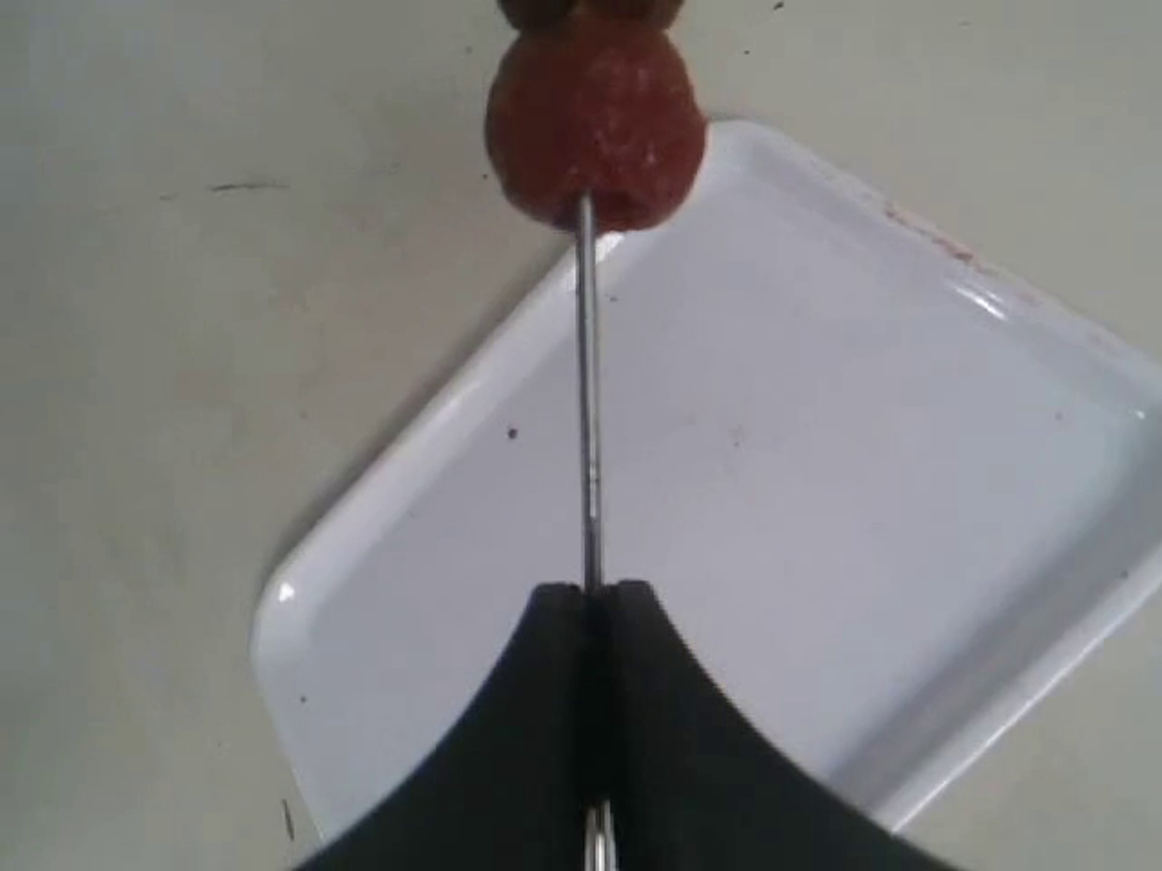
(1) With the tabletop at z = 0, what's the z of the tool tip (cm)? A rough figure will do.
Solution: The drop is 14 cm.
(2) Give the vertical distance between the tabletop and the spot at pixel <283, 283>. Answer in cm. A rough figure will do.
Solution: Its height is 0 cm.
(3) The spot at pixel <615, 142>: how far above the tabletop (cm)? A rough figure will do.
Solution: Its height is 17 cm.
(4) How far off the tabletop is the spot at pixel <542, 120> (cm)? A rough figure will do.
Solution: Its height is 18 cm.
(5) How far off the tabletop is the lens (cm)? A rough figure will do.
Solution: It's 25 cm up.
